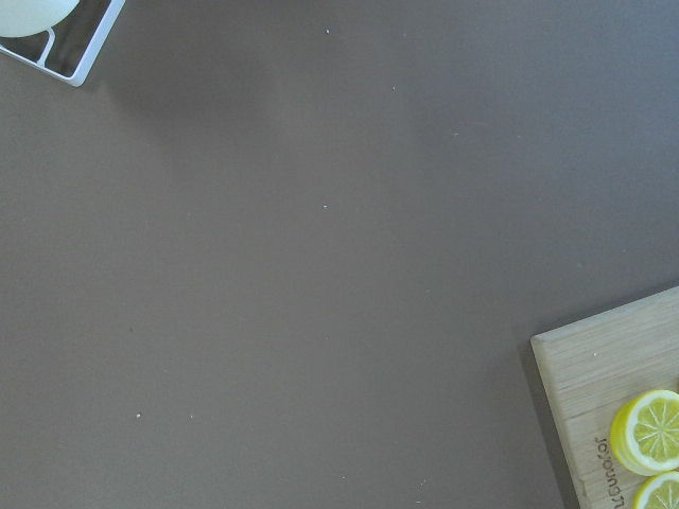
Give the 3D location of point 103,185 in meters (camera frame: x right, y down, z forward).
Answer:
(-0.170, -0.052, 0.354)

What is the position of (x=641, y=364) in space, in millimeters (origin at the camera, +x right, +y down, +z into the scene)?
(231, 82, 377)

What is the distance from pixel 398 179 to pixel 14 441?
0.333 metres

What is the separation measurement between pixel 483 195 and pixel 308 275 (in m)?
0.149

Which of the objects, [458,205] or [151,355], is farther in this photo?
[458,205]

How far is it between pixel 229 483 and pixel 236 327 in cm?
11.3

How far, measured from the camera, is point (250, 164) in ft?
1.197

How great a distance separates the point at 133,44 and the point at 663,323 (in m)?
0.452

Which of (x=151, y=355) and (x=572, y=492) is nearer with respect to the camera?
(x=151, y=355)

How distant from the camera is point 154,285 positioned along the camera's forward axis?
0.356m

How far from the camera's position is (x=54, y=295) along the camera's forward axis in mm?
349

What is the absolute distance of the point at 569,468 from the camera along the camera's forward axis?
0.380 meters

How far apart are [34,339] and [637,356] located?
444 millimetres

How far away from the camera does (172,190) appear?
1.177 feet

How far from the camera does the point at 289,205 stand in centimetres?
36.7

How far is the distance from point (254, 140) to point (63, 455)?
26.3 centimetres

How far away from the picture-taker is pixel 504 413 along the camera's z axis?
38.1cm

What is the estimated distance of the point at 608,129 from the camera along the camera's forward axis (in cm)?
39.5

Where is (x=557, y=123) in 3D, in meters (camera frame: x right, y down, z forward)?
(0.172, -0.106, 0.391)

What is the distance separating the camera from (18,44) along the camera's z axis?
13.46 inches
